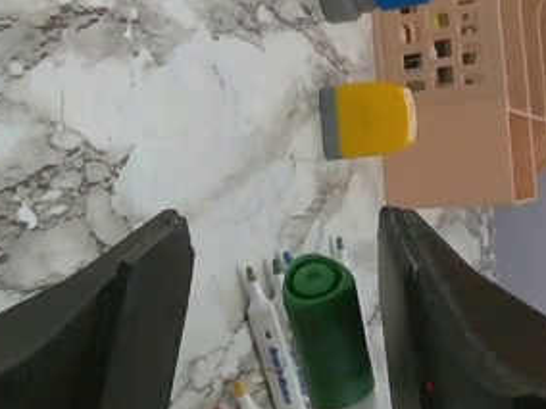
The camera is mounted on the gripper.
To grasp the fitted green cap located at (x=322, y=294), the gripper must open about 12 mm.
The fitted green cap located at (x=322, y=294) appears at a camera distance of 121 mm.
